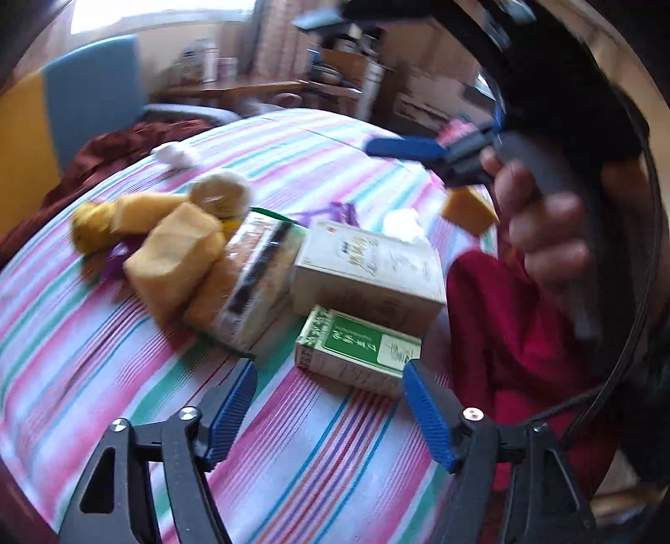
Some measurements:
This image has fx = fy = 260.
From the camera's viewpoint, the farther of the surface at 362,463 and the surface at 403,120 is the surface at 403,120.
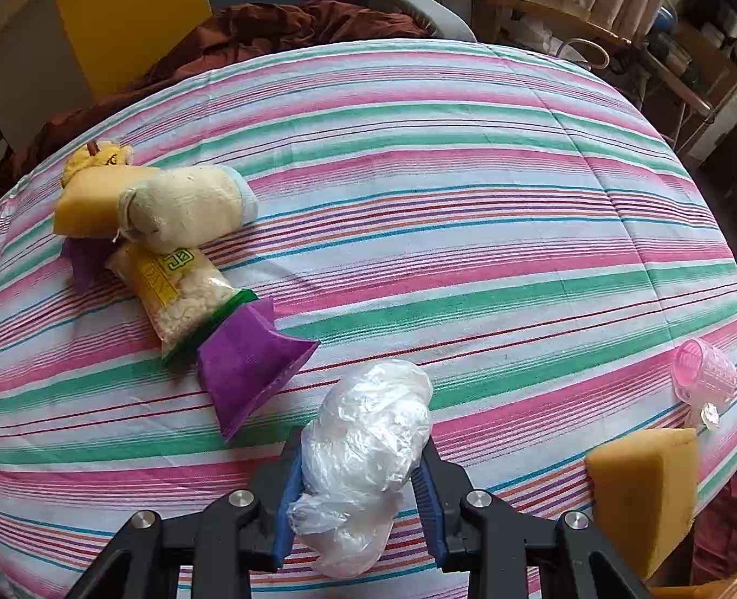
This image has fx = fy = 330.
From the camera's viewpoint, the farther of the surface at 419,468 and the surface at 133,473 is the surface at 133,473.
